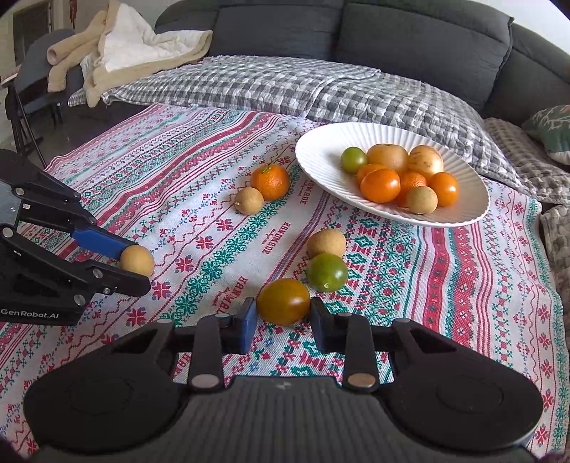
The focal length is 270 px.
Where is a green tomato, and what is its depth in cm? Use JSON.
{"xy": [327, 270], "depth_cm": 17.3}
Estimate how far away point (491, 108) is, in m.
0.55
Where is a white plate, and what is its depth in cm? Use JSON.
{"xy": [319, 148], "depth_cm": 28.0}
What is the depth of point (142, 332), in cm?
7.7
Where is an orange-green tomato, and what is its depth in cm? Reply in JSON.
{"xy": [284, 301], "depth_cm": 13.7}
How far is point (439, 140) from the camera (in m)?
0.32
